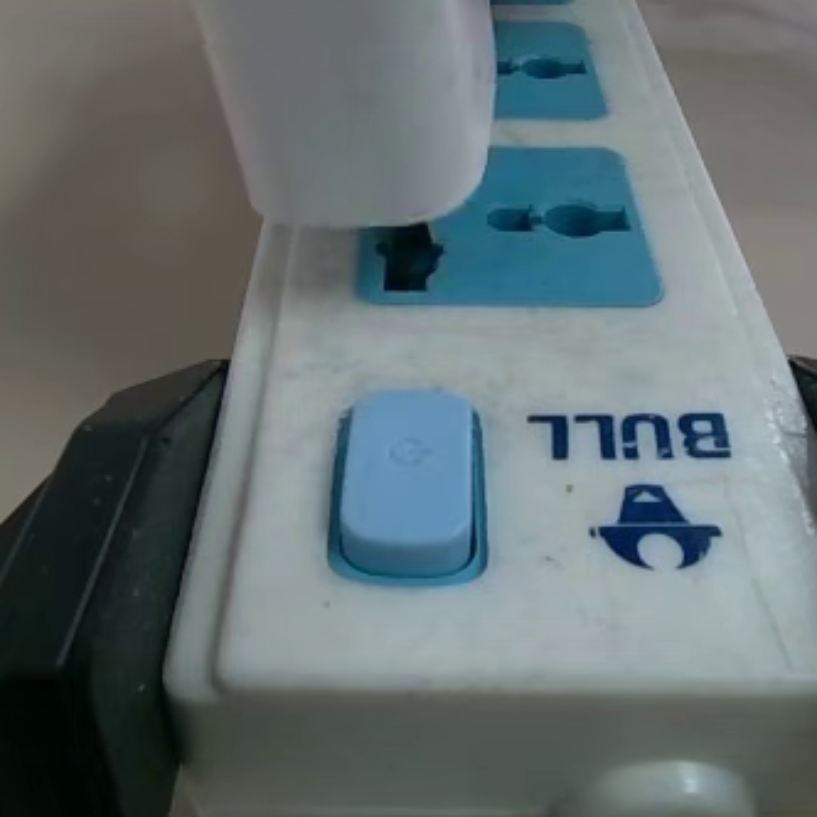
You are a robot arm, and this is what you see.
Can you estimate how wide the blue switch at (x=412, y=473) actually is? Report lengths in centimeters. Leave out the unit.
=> 1.2
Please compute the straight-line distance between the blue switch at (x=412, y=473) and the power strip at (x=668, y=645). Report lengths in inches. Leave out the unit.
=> 1.0
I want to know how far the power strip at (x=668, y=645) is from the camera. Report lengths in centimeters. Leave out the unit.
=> 7.3
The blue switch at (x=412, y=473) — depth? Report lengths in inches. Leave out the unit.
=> 3.2
